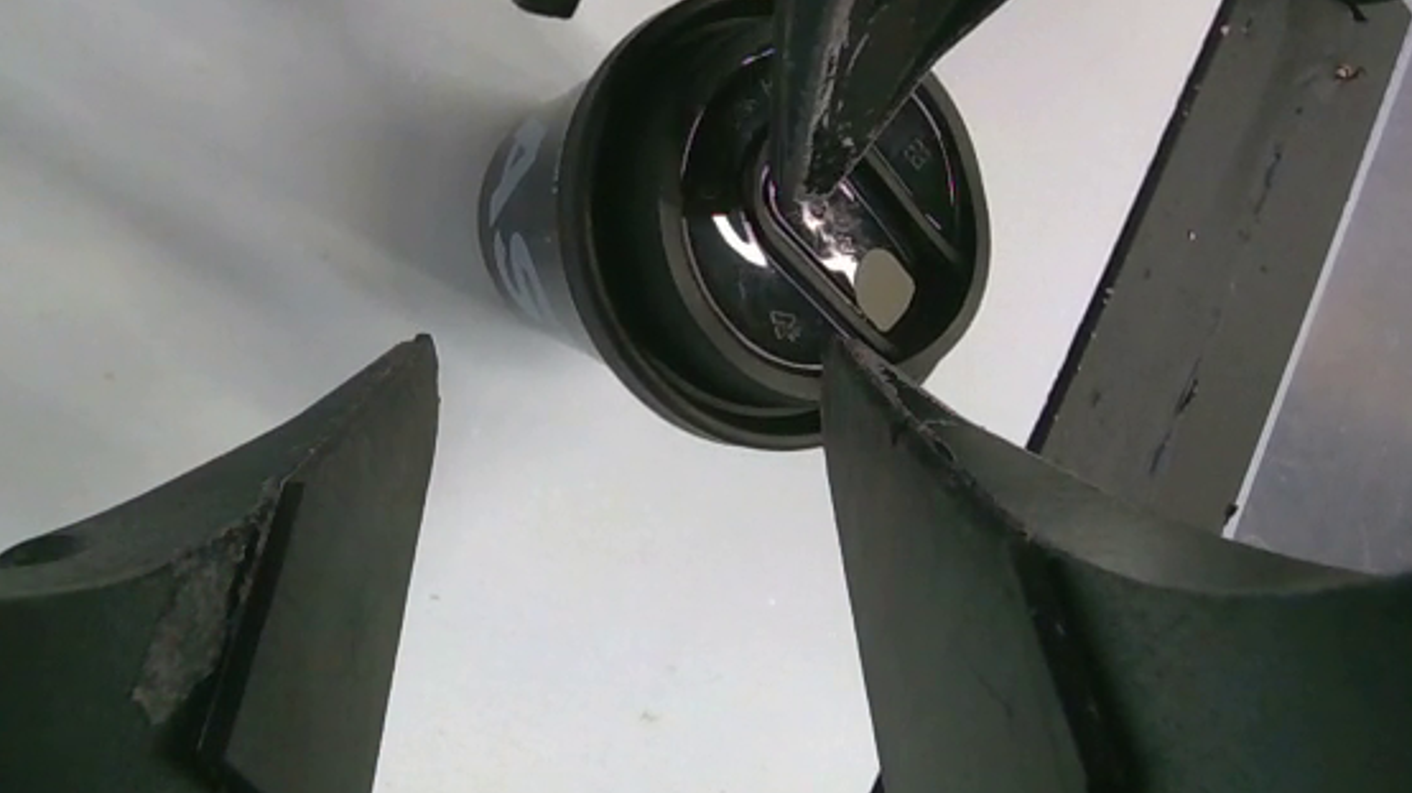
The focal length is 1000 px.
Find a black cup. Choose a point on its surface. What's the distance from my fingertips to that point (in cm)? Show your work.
Where the fingertips would meet: pixel (625, 369), depth ≈ 14.9 cm
Black cup: pixel (638, 230), depth ≈ 17.7 cm
Forward = object depth − fingertip depth = 17.7 − 14.9 = 2.8 cm
Right of the fingertips ≈ 0.2 cm
Down from the fingertips ≈ -2.1 cm
Straight-line distance = √(forward² + right² + down²) = √(2.8² + 0.2² + (-2.1)²) = 3.5 cm
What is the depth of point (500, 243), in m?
0.245
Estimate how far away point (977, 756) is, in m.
0.083
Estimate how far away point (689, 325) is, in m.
0.174
